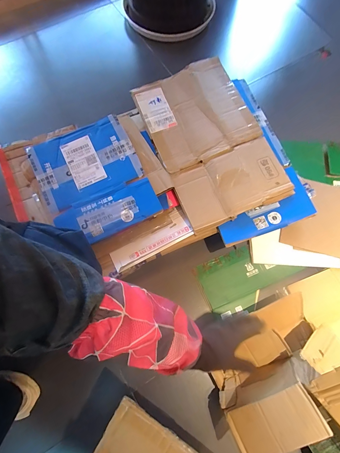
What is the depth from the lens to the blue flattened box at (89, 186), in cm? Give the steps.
Edge pixels: (68, 132), (116, 233)
Real size parallel to the image plane: about 26.5 cm
Size in the image = sqrt((116 - 68)^2 + (233 - 132)^2) = 112 px
Focal length: about 240 px
Distance from the camera = focal length * real size / size in the image = 240 * 26.5 / 112 = 56.8 cm
